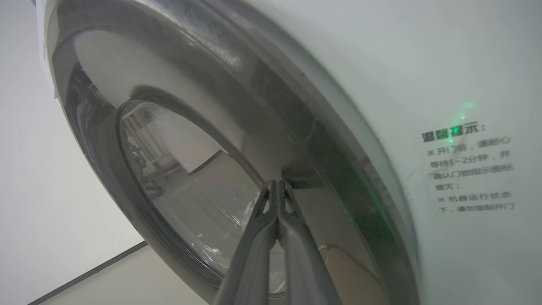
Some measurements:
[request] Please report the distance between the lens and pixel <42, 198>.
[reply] 91.8 cm
